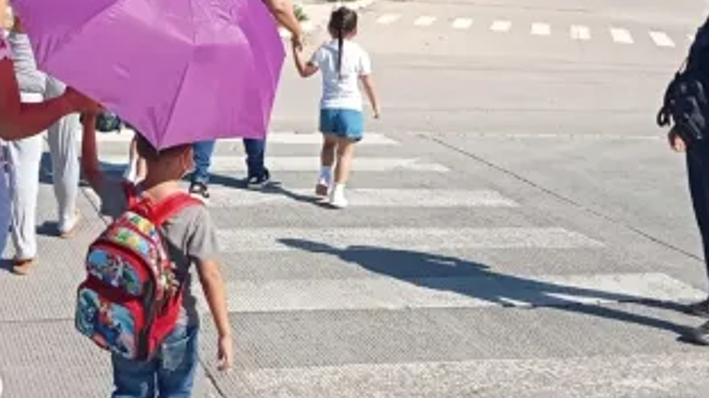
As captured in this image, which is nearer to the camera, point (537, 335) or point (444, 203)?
point (537, 335)

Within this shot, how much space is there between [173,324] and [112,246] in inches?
12.2

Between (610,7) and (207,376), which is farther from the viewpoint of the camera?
(610,7)

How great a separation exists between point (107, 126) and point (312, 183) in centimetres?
271

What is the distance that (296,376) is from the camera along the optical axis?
5.26m

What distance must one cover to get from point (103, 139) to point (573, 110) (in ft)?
20.0

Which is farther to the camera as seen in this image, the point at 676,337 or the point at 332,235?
the point at 332,235

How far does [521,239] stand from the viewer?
7.96m

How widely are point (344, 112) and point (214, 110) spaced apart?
5.06m

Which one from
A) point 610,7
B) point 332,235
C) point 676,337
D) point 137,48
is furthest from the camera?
point 610,7

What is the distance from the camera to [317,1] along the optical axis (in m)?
28.7

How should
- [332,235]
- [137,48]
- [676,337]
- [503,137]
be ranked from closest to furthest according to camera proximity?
1. [137,48]
2. [676,337]
3. [332,235]
4. [503,137]

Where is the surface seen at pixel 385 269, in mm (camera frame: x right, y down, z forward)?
(168, 397, 7032)

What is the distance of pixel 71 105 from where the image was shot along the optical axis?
3372mm

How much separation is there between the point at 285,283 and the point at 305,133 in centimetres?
508

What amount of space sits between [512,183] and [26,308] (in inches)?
193

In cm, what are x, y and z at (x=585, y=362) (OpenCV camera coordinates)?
(104, 74, 573)

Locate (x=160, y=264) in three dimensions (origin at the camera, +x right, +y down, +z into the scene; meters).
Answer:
(-0.57, 0.19, 3.56)

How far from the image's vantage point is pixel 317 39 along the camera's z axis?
19.5 meters

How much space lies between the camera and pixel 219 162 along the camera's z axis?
992 cm

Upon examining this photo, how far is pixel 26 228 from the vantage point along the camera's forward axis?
20.7 feet

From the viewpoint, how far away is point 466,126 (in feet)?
41.5

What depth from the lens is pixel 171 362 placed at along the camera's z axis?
12.3 feet
